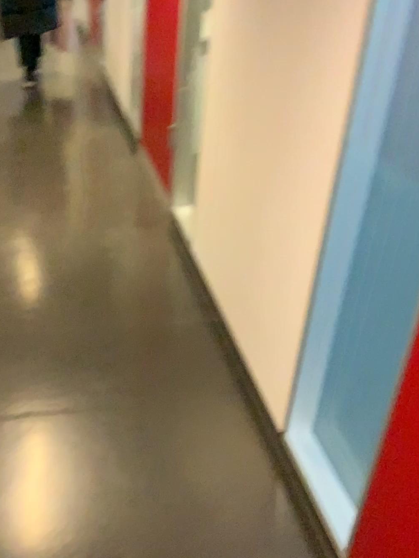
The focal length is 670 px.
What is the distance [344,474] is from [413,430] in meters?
0.48

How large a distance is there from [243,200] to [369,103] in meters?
0.79

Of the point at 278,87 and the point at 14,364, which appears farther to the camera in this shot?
the point at 14,364

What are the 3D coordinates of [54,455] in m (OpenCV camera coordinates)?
(-0.47, 0.53, 2.00)

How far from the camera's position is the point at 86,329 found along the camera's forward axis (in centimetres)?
261

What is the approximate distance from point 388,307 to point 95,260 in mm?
1807

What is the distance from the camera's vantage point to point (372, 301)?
1.65 meters

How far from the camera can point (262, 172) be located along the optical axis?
2105 mm

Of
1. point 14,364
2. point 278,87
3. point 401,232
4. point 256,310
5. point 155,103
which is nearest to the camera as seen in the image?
point 401,232

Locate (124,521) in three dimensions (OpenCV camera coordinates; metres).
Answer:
(-0.23, 0.66, 1.81)

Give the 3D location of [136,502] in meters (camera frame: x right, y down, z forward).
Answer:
(-0.21, 0.63, 1.88)

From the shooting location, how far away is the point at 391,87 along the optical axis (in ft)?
5.06

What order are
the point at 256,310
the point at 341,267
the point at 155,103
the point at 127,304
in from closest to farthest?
the point at 341,267, the point at 256,310, the point at 127,304, the point at 155,103

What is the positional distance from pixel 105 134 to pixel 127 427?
3.07 metres

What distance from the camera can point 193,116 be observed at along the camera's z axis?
2945 millimetres

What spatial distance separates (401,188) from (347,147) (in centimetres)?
16

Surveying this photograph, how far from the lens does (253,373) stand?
2.25 meters

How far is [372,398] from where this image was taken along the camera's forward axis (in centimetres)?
164

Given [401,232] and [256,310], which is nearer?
[401,232]

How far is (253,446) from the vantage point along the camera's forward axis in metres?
2.12

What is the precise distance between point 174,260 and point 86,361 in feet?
2.93

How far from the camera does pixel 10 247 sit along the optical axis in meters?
3.15

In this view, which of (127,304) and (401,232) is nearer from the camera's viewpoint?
(401,232)
